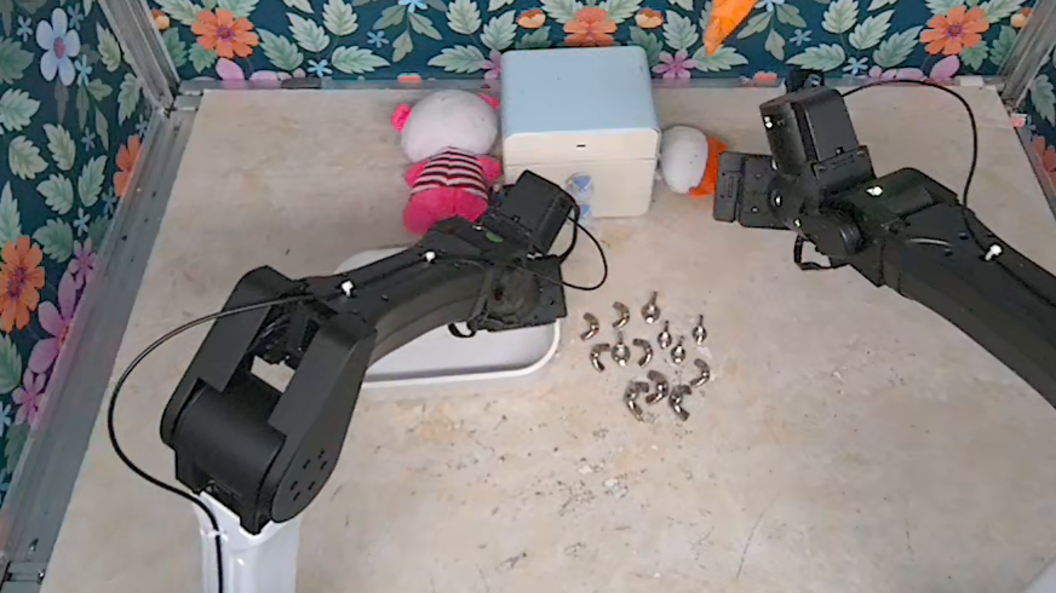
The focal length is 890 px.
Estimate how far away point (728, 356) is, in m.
0.97
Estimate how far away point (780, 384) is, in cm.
95.6
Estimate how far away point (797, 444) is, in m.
0.91
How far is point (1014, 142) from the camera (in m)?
1.19
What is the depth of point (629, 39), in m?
1.21
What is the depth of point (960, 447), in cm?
91.1
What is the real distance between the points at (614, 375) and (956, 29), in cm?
68.1
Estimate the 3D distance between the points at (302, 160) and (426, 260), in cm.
55.6
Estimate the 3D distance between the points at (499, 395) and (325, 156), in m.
0.41
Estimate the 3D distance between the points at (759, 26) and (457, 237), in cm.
65.5
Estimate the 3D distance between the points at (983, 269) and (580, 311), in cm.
50.8
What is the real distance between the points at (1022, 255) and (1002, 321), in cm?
5.7
